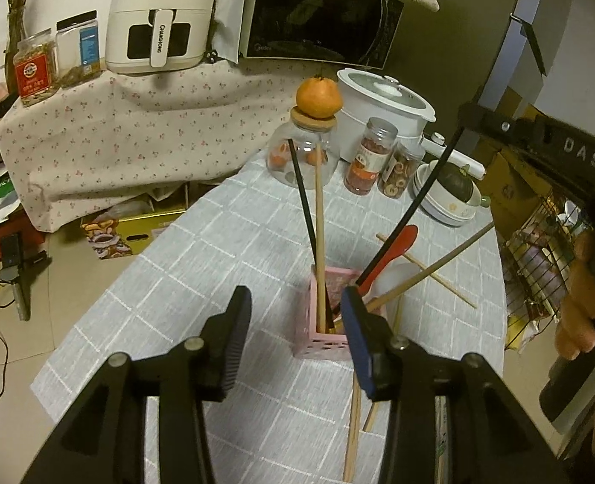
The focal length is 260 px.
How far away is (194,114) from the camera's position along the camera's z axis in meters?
0.514

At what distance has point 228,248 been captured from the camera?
1.195ft

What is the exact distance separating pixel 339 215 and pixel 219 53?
46.5 cm

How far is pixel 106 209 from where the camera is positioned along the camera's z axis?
49.6cm

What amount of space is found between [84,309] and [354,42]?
94.1 cm

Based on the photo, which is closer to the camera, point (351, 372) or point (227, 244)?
point (351, 372)

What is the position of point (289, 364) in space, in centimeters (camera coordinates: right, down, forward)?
(-0.9, 14.4, 28.5)

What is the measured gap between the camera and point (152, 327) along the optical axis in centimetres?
26.9

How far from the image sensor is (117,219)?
485mm

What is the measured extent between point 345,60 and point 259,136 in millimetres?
309

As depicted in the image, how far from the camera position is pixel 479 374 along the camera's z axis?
0.061m

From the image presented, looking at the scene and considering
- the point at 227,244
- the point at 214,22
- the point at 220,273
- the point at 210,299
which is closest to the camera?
the point at 210,299

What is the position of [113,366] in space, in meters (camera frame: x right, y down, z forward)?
(-0.059, 0.041, 0.062)

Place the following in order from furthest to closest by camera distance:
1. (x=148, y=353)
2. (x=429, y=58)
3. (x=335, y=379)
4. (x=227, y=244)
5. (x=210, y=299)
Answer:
(x=429, y=58)
(x=227, y=244)
(x=210, y=299)
(x=335, y=379)
(x=148, y=353)

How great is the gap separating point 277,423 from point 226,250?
23.7 cm

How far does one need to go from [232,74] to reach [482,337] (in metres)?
0.721

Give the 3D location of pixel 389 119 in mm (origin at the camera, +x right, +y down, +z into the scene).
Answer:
(175, -231, 439)

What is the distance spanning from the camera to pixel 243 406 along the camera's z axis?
242 millimetres

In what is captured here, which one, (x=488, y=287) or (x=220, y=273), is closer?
(x=220, y=273)

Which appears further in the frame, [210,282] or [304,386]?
[210,282]

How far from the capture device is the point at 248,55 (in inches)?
16.87

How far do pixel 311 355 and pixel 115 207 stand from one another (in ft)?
1.690

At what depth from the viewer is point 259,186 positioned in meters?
0.458
